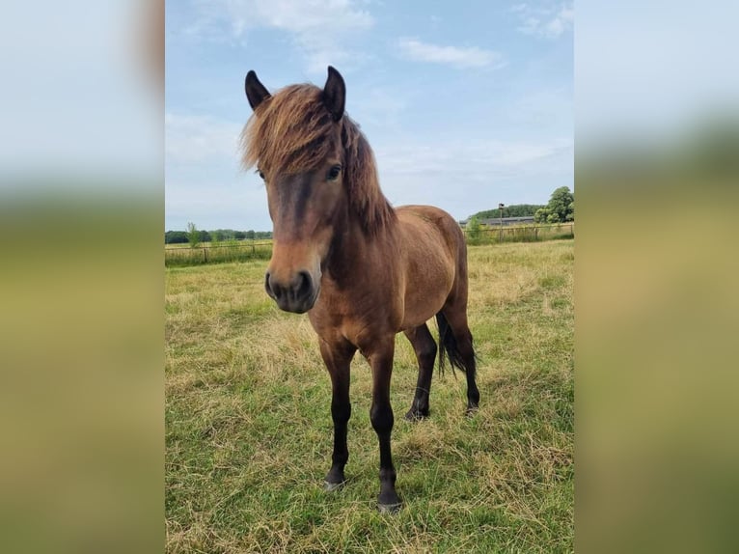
Query: Guess how far the brown horse seen at column 354, row 260 is from the lens. No need to be exact.
Result: 1.6 m
